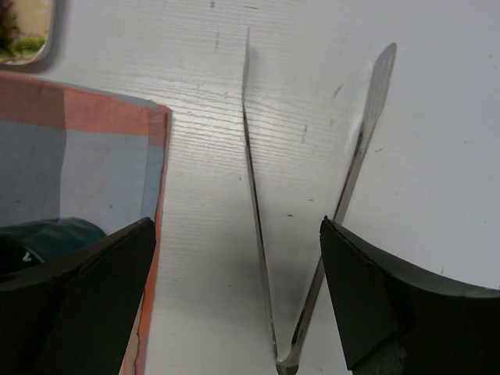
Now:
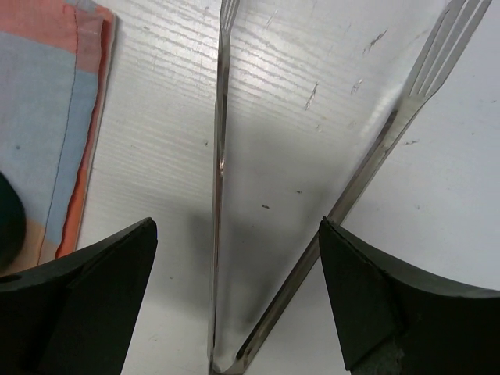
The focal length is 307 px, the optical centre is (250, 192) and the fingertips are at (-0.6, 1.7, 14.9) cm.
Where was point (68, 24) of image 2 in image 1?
[143, 119]
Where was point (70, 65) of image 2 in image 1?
[145, 144]
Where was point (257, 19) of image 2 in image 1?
[259, 93]
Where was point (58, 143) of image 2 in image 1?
[140, 197]
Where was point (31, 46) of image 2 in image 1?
[118, 137]
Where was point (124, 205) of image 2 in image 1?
[189, 235]
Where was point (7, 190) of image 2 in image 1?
[98, 235]
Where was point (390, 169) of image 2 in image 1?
[369, 170]
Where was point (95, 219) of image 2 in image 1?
[168, 251]
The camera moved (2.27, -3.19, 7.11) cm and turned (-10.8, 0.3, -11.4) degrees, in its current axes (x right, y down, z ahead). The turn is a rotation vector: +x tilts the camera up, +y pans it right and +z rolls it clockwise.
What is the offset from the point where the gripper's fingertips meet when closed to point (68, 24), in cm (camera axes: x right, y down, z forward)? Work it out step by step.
In image 1: (143, 119)
Lens distortion: small
With the camera's turn undone = (143, 119) rotated by (10.8, -0.3, 11.4) degrees = (157, 32)
Disparity in x = 157 - 68 = 89 px
Pixels from centre = 157 - 250 = -93 px
Depth = (focal length * move right - pixels from centre * move ahead) / disparity = (307 * 2.27 - (-93) * 7.11) / 89 = (696.89 - (-661.23)) / 89 = 1358.12 / 89 = 15.3 cm
Right of the camera: about -9.2 cm
Down from the camera: about -8.5 cm
Offset = (right, down, depth) - fingertips = (-9.2, -8.5, 15.3) - (-0.6, 1.7, 14.9) = (-8.6, -10.2, 0.4) cm
Between the fingers? no
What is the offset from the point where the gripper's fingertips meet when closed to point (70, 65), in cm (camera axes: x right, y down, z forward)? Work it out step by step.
In image 1: (145, 144)
Lens distortion: small
With the camera's turn undone = (145, 144) rotated by (10.8, -0.3, 11.4) degrees = (155, 61)
Disparity in x = 155 - 70 = 85 px
Pixels from centre = 155 - 250 = -95 px
Depth = (focal length * move right - pixels from centre * move ahead) / disparity = (307 * 2.27 - (-95) * 7.11) / 85 = (696.89 - (-675.45)) / 85 = 1372.34 / 85 = 16.1 cm
Right of the camera: about -9.6 cm
Down from the camera: about -6.8 cm
Offset = (right, down, depth) - fingertips = (-9.6, -6.8, 16.1) - (-0.6, 1.7, 14.9) = (-9.0, -8.5, 1.2) cm
Between the fingers? no
